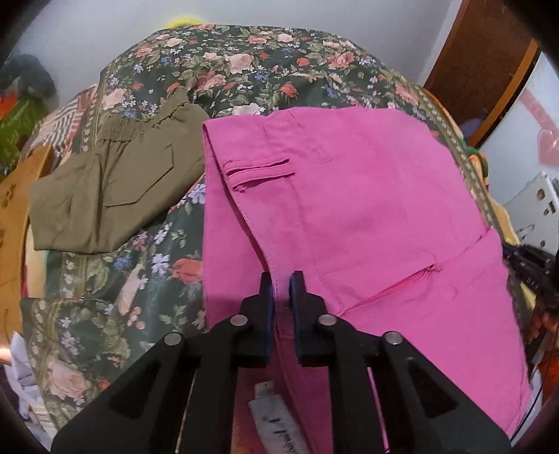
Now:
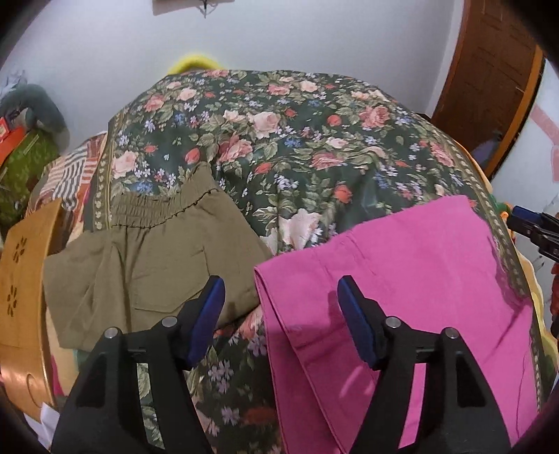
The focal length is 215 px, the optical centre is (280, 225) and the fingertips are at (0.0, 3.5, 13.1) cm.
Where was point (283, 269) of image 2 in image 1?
[225, 124]
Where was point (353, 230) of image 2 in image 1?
[293, 109]
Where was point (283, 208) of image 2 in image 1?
[237, 101]
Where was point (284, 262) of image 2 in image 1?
[227, 121]
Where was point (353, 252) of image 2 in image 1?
[291, 121]
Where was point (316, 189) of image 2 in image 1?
[268, 91]
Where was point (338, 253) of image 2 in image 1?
[276, 119]
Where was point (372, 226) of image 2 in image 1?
[312, 110]
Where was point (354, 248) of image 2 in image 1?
[292, 119]
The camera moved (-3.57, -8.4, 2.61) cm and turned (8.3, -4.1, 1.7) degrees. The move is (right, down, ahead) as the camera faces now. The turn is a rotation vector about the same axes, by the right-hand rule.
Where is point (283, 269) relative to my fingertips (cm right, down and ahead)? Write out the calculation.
Match in image 1: (225, 124)
Lens distortion: too large to triangulate
Estimated depth ≈ 14.1 cm
Right of the camera = (x - centre x) · depth / focal length = (283 - 280) · 14.1 / 215 = 0.2 cm
Down from the camera = (y - centre y) · depth / focal length = (269 - 225) · 14.1 / 215 = 2.9 cm
Offset = (right, down, depth) - fingertips = (0.2, 2.9, 14.1) - (0.0, 3.5, 13.1) = (0.2, -0.6, 1.0) cm
Between the fingers? maybe
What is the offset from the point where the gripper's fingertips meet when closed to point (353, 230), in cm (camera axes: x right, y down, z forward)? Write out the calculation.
Match in image 1: (293, 109)
Lens distortion: too large to triangulate
Estimated depth ≈ 16.5 cm
Right of the camera ≈ 5.9 cm
Down from the camera ≈ 0.4 cm
Offset = (right, down, depth) - fingertips = (5.9, 0.4, 16.5) - (0.0, 3.5, 13.1) = (5.9, -3.1, 3.4) cm
Between the fingers? no
